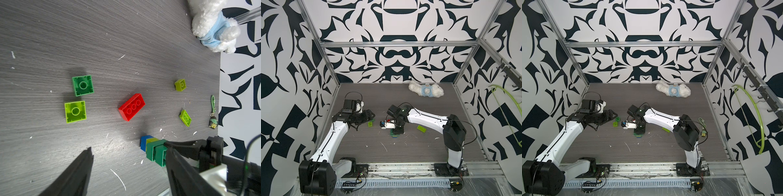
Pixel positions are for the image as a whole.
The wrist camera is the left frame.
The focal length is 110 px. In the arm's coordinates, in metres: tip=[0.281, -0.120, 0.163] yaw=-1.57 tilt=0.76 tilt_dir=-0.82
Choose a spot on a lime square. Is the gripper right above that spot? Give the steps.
Lime square: pixel (75, 111)
Spot straight below the gripper: (84, 123)
Gap right in the picture ≈ -0.020 m
Gap up in the picture ≈ 0.024 m
Picture right, in the arm's axes = (cos(yaw), sin(yaw)) = (cos(-1.57), sin(-1.57)) = (0.001, -1.000)
Picture up, in the arm's axes = (-sin(yaw), cos(yaw)) = (1.000, 0.001)
Move = gap right × picture right + gap up × picture up = -0.020 × (0.001, -1.000) + 0.024 × (1.000, 0.001) = (0.024, 0.020) m
Target = tip + move = (0.281, -0.120) + (0.024, 0.020) = (0.305, -0.100) m
Distance to move = √(0.024² + 0.020²) = 0.031 m
Lined up (within 0.02 m)? 0.031 ≥ 0.02, so no
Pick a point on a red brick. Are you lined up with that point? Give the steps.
Red brick: pixel (131, 107)
Spot straight below the gripper: (84, 123)
Gap right in the picture ≈ 0.100 m
Gap up in the picture ≈ 0.025 m
Picture right, in the arm's axes = (cos(yaw), sin(yaw)) = (cos(-1.57), sin(-1.57)) = (0.001, -1.000)
Picture up, in the arm's axes = (-sin(yaw), cos(yaw)) = (1.000, 0.001)
Move = gap right × picture right + gap up × picture up = 0.100 × (0.001, -1.000) + 0.025 × (1.000, 0.001) = (0.025, -0.100) m
Target = tip + move = (0.281, -0.120) + (0.025, -0.100) = (0.306, -0.220) m
Distance to move = √(0.025² + (-0.100)²) = 0.103 m
Lined up (within 0.02 m)? 0.103 ≥ 0.02, so no
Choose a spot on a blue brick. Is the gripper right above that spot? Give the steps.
Blue brick: pixel (143, 142)
Spot straight below the gripper: (84, 123)
Gap right in the picture ≈ 0.146 m
Gap up in the picture ≈ -0.064 m
Picture right, in the arm's axes = (cos(yaw), sin(yaw)) = (cos(-1.57), sin(-1.57)) = (0.001, -1.000)
Picture up, in the arm's axes = (-sin(yaw), cos(yaw)) = (1.000, 0.001)
Move = gap right × picture right + gap up × picture up = 0.146 × (0.001, -1.000) + (-0.064) × (1.000, 0.001) = (-0.064, -0.146) m
Target = tip + move = (0.281, -0.120) + (-0.064, -0.146) = (0.217, -0.266) m
Distance to move = √((-0.064)² + (-0.146)²) = 0.159 m
Lined up (within 0.02 m)? 0.159 ≥ 0.02, so no
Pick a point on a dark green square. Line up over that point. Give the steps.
Dark green square: pixel (82, 85)
Spot straight below the gripper: (84, 123)
Gap right in the picture ≈ -0.007 m
Gap up in the picture ≈ 0.068 m
Picture right, in the arm's axes = (cos(yaw), sin(yaw)) = (cos(-1.57), sin(-1.57)) = (0.001, -1.000)
Picture up, in the arm's axes = (-sin(yaw), cos(yaw)) = (1.000, 0.001)
Move = gap right × picture right + gap up × picture up = -0.007 × (0.001, -1.000) + 0.068 × (1.000, 0.001) = (0.068, 0.007) m
Target = tip + move = (0.281, -0.120) + (0.068, 0.007) = (0.349, -0.113) m
Distance to move = √(0.068² + 0.007²) = 0.068 m
Lined up to begin with (within 0.02 m)? 0.068 ≥ 0.02, so no
